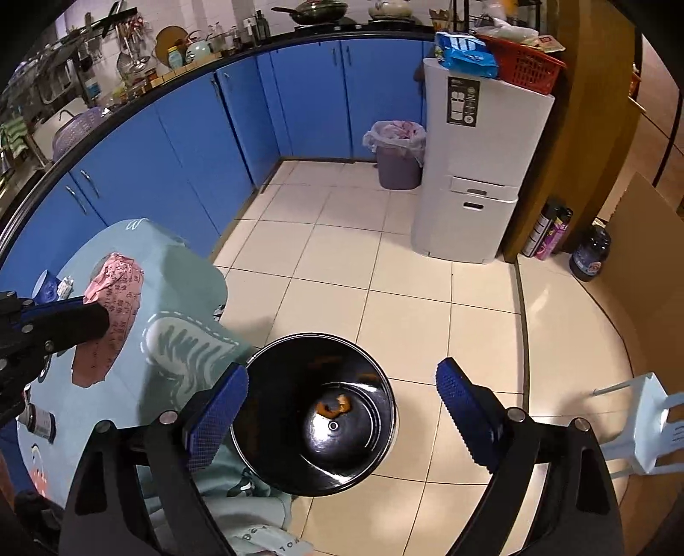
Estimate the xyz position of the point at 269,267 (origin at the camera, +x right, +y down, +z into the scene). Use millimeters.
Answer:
(-290, -94, 1035)

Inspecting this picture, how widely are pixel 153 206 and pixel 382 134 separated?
3.235 feet

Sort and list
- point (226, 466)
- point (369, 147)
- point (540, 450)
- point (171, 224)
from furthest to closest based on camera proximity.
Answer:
1. point (369, 147)
2. point (171, 224)
3. point (226, 466)
4. point (540, 450)

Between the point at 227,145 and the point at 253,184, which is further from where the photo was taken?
the point at 253,184

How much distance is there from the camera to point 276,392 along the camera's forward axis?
1.454ft

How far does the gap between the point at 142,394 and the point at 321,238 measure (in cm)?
96.9

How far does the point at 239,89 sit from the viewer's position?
890 millimetres

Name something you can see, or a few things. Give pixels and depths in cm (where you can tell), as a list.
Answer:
- pink wrapper (111, 308)
- black round bin (314, 412): 51.4 cm
- white plastic stool (645, 423)
- orange wrapper (344, 405): 51.8 cm

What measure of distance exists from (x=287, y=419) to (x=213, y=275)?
1.032 ft

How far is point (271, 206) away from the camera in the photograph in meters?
1.25

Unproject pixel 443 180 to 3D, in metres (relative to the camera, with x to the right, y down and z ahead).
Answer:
(0.307, -0.332, 0.704)

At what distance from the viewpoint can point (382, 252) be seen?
3.342 ft

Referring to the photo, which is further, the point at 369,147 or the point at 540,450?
the point at 369,147

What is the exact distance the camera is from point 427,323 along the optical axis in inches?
32.93

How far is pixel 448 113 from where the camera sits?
1.682 feet

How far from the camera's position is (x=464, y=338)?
0.79 metres

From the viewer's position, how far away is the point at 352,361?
1.260ft

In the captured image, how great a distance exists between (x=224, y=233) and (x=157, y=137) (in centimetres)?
58.2
